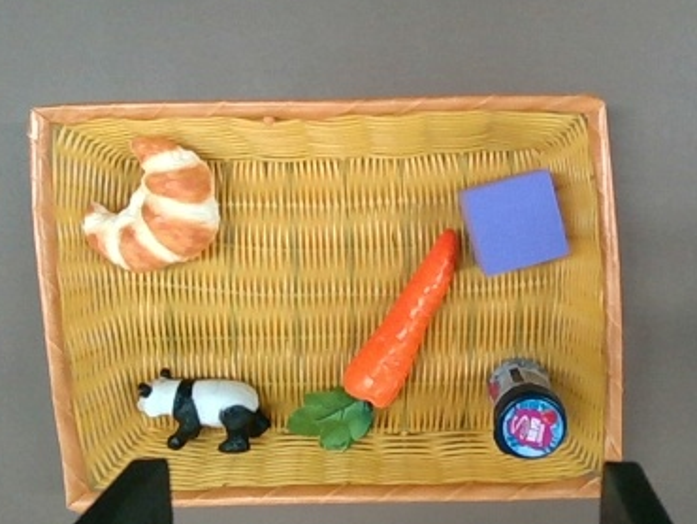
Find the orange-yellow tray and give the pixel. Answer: 605,278
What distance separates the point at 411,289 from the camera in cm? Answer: 53.4 cm
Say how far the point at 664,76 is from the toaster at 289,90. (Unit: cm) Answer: No toaster visible
